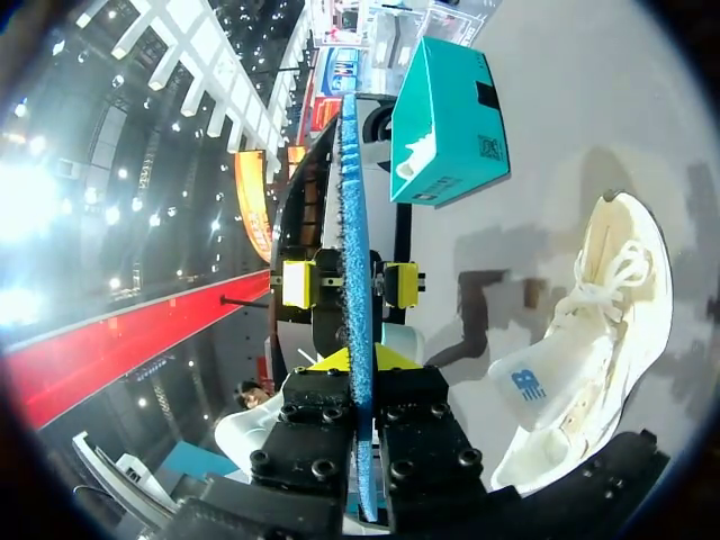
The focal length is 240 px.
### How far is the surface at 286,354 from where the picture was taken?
Maybe 261.4 centimeters.

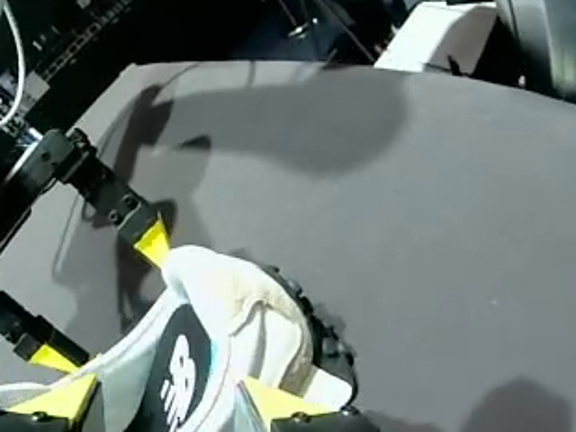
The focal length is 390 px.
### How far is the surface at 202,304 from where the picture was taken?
Maybe 15.2 centimeters.

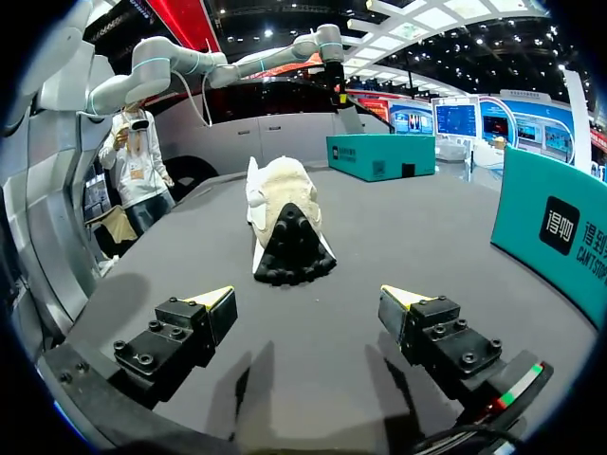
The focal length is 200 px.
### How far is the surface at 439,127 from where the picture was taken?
Maybe 542.6 centimeters.

